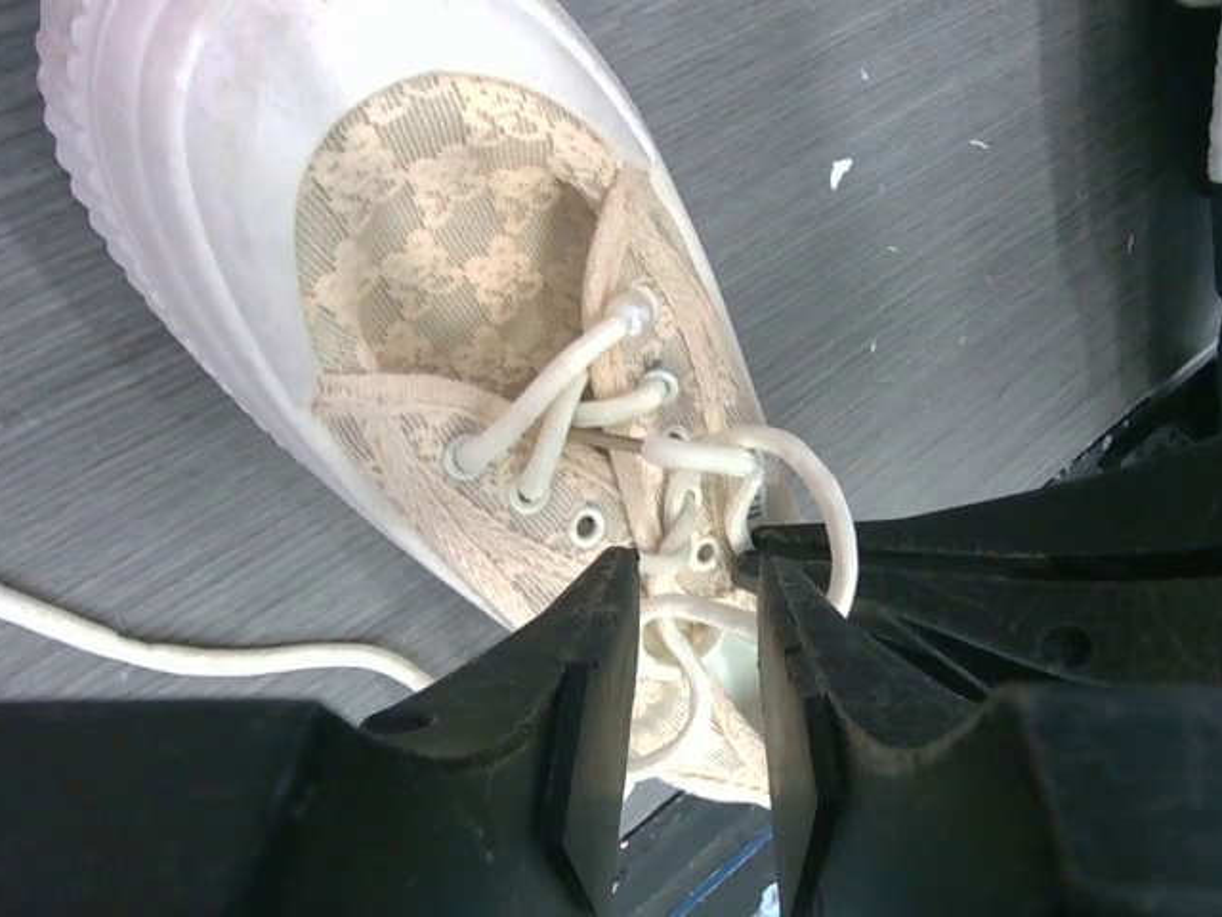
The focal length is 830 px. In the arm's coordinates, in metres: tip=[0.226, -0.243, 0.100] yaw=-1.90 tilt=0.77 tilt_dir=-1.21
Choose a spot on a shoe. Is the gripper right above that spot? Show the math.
Shoe: at (373, 186)
Spot straight below the gripper: (604, 499)
Offset right in the picture ≈ -0.037 m
Offset up in the picture ≈ 0.065 m
Picture right, in the arm's axes = (cos(yaw), sin(yaw)) = (cos(-1.90), sin(-1.90)) = (-0.323, -0.946)
Picture up, in the arm's axes = (-sin(yaw), cos(yaw)) = (0.946, -0.323)
Move = offset right × picture right + offset up × picture up = -0.037 × (-0.323, -0.946) + 0.065 × (0.946, -0.323) = (0.073, 0.014) m
New position = tip + move = (0.226, -0.243) + (0.073, 0.014) = (0.299, -0.229) m
Length of the move = √(0.073² + 0.014²) = 0.074 m
Lined up (within 0.02 m)? 0.074 ≥ 0.02, so no
